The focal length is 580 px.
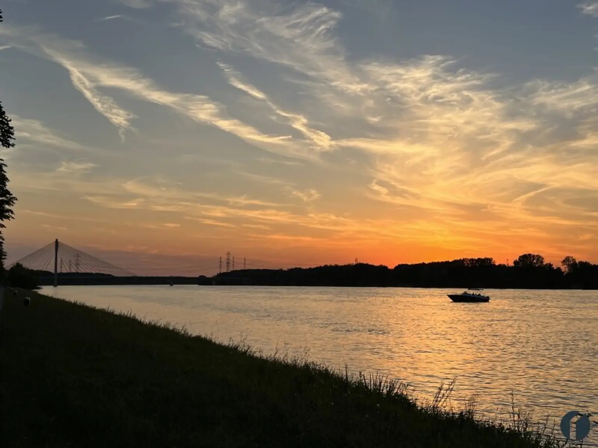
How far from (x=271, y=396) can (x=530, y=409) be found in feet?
52.4

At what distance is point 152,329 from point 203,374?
19077 millimetres

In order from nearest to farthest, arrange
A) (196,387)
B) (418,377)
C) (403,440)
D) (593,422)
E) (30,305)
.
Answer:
(403,440) < (196,387) < (593,422) < (418,377) < (30,305)

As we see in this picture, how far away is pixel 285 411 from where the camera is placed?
14500 millimetres

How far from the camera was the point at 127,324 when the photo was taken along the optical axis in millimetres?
37656

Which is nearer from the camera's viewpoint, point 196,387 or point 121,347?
point 196,387

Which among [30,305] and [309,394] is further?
[30,305]

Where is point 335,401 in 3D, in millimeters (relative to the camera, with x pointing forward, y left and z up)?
(16484, -1043, -5104)

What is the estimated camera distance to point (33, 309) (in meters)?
44.1

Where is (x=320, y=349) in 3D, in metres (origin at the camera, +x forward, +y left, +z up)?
(47.31, -1.78, -10.33)

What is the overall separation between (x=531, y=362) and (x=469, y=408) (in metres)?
26.0

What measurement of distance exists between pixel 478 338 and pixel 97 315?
1696 inches

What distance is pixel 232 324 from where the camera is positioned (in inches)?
2761

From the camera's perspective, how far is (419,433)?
553 inches

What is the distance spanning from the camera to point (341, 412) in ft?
49.4

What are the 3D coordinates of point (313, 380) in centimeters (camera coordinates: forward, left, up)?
(2058, -52, -559)

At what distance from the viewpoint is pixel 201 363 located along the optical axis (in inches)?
846

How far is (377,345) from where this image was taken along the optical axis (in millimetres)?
52938

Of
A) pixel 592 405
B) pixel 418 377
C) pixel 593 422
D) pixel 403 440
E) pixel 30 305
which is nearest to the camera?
pixel 403 440

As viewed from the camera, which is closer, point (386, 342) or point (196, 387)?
point (196, 387)

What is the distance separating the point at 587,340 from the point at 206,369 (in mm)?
56552

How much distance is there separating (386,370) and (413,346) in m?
17.6

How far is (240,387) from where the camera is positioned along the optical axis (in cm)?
1681
